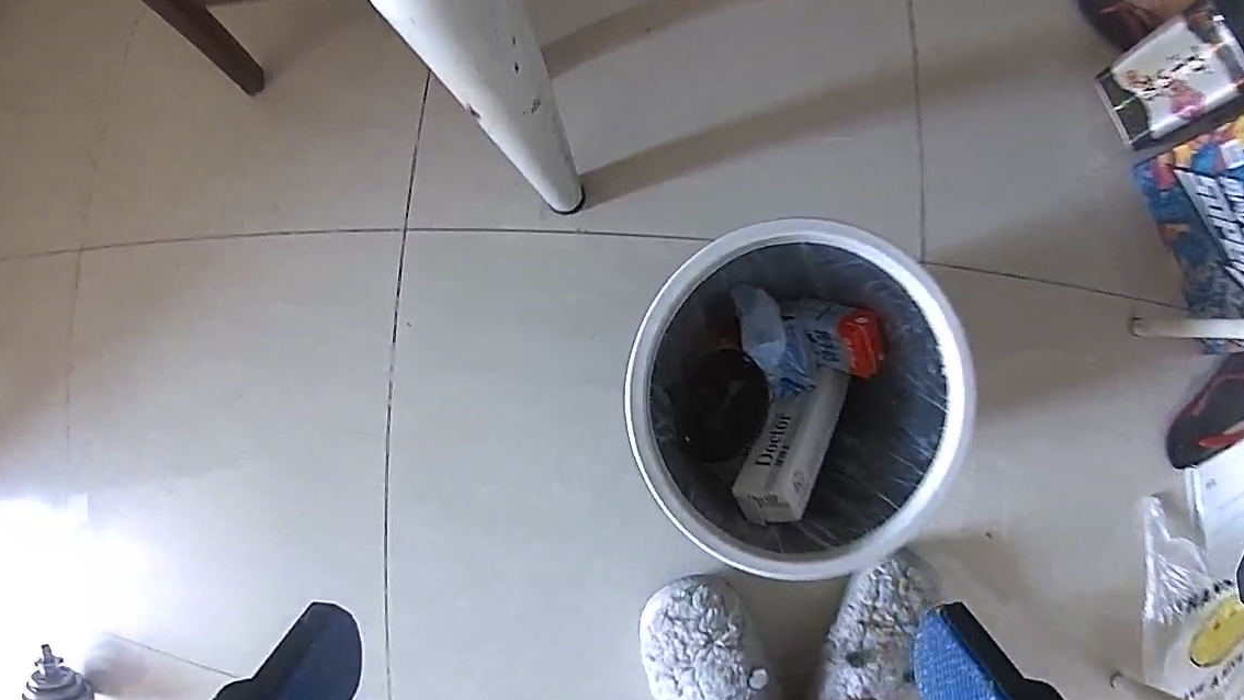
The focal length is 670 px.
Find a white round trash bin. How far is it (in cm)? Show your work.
Location: (940, 458)
Endpoints: (700, 549), (896, 249)
Size in pixels = sqrt((896 - 700)^2 + (549 - 249)^2) = 358 px
Actual size ≈ 25.1 cm
Depth = focal length * actual size / size in pixels = 670 * 25.1 / 358 = 47.0 cm
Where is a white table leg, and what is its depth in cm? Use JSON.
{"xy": [508, 74], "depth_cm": 35.9}
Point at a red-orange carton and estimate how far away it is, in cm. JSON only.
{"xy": [861, 342], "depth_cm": 53.0}
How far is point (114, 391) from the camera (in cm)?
75.6
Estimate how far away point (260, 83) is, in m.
0.73
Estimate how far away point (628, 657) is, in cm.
72.4
